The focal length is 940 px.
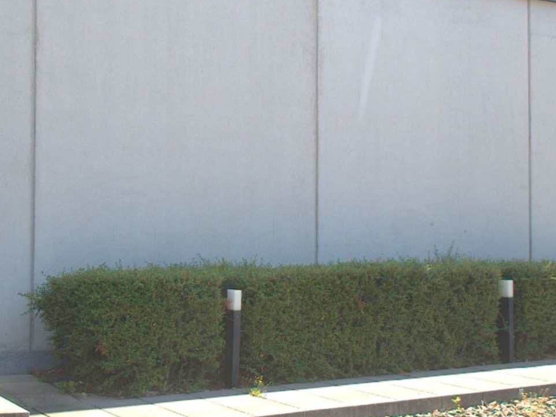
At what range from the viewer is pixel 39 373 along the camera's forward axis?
7423mm

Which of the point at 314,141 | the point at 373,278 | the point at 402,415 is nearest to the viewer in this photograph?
the point at 402,415

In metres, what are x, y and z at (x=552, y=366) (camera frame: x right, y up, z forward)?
(2.40, -1.32, 8.52)

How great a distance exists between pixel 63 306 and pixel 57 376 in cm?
61

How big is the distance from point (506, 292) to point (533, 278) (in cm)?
28

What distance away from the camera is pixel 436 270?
8.39 metres

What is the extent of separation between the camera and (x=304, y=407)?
21.2ft

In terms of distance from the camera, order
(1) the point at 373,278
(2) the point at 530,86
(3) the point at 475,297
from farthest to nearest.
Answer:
(2) the point at 530,86
(3) the point at 475,297
(1) the point at 373,278

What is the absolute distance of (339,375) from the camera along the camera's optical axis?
7.82 m

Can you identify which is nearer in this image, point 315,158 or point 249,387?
point 249,387

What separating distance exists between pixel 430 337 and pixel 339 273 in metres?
1.18

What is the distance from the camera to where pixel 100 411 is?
7.85 meters

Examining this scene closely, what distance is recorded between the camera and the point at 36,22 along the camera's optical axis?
7663mm

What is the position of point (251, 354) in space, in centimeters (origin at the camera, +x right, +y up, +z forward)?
(-21, -111, 749)

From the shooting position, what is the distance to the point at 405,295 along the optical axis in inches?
320

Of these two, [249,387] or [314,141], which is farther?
[314,141]

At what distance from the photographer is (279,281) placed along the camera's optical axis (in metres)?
7.46

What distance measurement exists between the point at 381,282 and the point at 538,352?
205cm

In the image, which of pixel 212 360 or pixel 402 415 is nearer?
pixel 402 415

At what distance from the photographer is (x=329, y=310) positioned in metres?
7.73

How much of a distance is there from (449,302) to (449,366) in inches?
21.9

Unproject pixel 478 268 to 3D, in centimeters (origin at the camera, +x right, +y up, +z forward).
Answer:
(178, -51, 860)

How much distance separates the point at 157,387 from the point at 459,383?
7.71 feet
